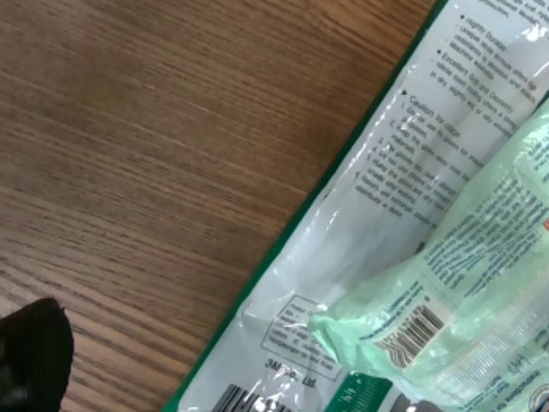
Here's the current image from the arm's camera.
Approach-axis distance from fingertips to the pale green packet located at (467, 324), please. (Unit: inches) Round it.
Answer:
2in
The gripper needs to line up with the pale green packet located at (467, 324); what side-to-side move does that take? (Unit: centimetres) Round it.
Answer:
right by 4cm
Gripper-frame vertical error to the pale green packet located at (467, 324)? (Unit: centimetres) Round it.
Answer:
down by 5cm
